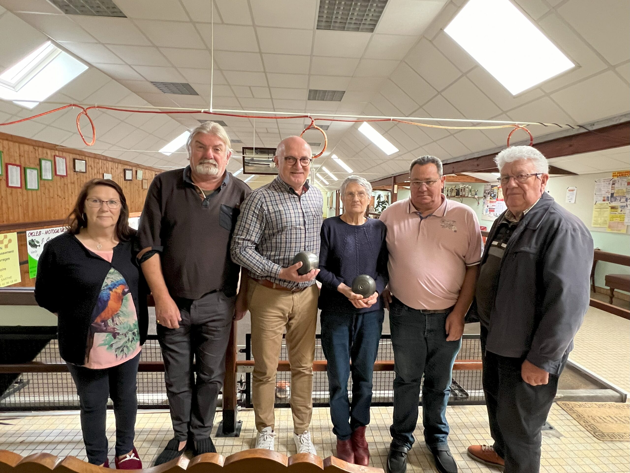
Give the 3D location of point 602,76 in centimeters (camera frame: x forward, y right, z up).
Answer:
(312, 266, 148)

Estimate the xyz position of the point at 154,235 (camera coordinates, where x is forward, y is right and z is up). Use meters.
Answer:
(1.57, -0.75, 0.00)

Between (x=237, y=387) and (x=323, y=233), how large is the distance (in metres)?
1.28

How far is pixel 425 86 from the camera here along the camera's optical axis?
4910mm

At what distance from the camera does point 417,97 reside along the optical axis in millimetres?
5312

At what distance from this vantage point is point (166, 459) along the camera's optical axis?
1.69 m

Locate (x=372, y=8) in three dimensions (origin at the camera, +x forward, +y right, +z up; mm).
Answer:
(3641, 624, 2464)

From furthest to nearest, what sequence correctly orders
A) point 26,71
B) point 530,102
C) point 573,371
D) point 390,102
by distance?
point 390,102
point 26,71
point 530,102
point 573,371

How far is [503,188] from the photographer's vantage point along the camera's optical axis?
1546 millimetres

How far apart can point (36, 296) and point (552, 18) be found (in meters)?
4.19

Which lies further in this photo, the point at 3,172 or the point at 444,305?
the point at 3,172

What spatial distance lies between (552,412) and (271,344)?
1995 mm

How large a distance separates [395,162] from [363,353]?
836cm

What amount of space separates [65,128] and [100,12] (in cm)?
300

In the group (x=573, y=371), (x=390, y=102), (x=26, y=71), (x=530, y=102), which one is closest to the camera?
(x=573, y=371)

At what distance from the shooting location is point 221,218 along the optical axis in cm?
164

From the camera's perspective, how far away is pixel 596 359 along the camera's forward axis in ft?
11.6

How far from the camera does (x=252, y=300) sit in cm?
174

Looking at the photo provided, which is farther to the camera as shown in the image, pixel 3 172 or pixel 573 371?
pixel 3 172

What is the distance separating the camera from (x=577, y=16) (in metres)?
2.75

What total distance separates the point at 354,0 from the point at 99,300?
3661 millimetres

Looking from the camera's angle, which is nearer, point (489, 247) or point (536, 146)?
point (489, 247)

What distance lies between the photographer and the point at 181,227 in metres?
1.58
